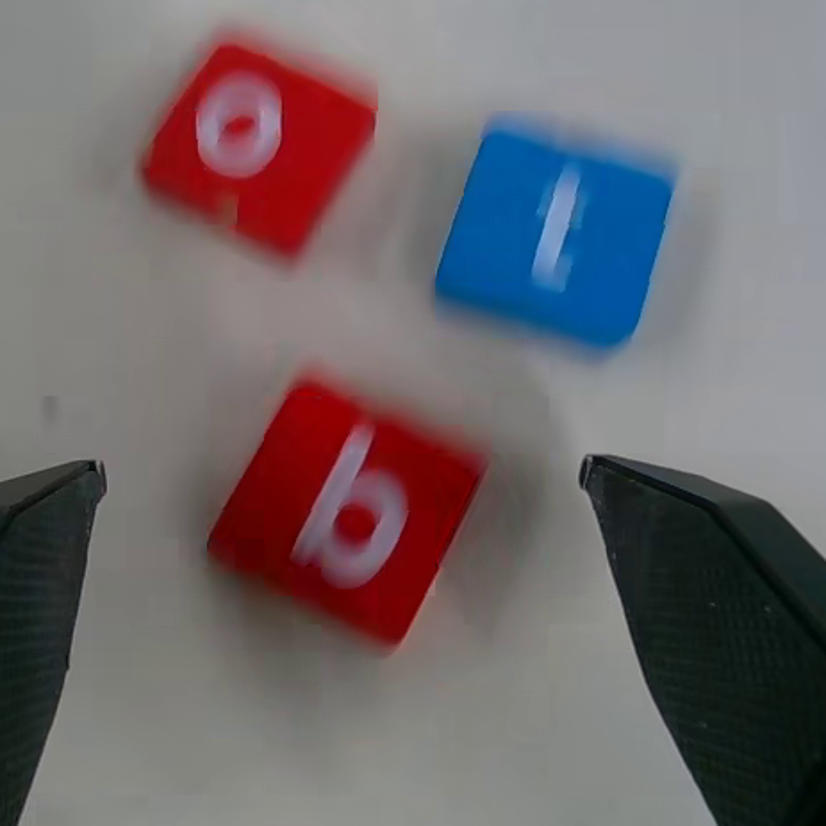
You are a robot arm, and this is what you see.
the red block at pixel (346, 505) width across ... 0.033 metres
